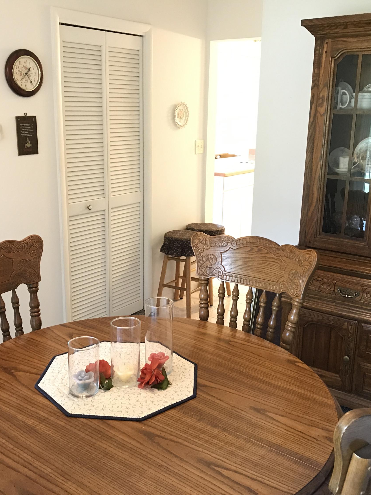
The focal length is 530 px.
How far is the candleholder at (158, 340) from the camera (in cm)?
174.9
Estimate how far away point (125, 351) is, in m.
1.560
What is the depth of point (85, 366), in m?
1.511
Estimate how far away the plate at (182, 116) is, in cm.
407.6
